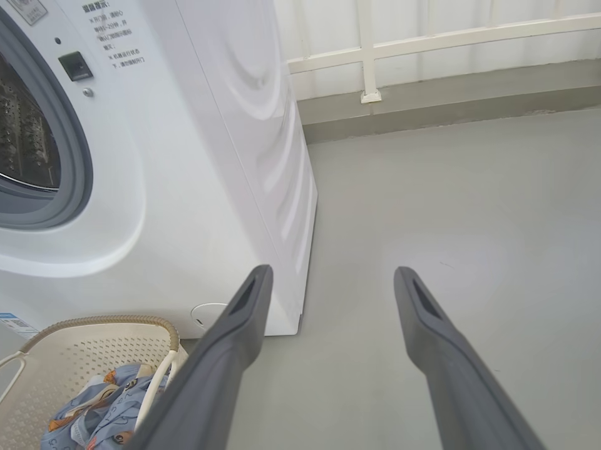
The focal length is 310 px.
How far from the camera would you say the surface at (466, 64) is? 119.3 cm
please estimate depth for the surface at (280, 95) 58.0 cm
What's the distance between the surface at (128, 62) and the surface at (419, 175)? 74.3 cm
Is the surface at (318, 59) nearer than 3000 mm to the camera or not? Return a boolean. true
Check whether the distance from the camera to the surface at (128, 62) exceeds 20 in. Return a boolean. false
